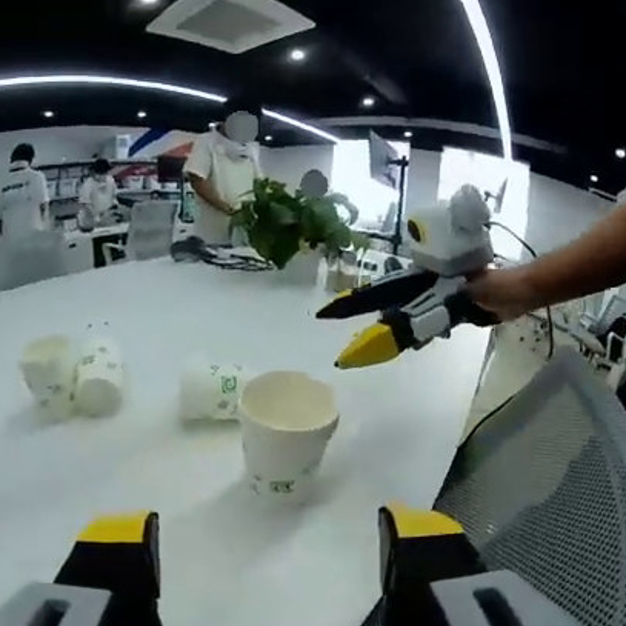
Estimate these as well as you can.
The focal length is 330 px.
Prompt: Suppose a depth-based mist overlay is applied to the picture. Which of the white paper cup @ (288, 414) or the green plant would be hidden more by the mist?
Response: The green plant.

Prompt: Is `depth(the green plant) - depth(the white paper cup)` positive or negative?
Response: Positive.

Prompt: Taking image rows numbered from the bottom, is the row of the green plant minus the row of the white paper cup negative or positive?
Response: Positive.

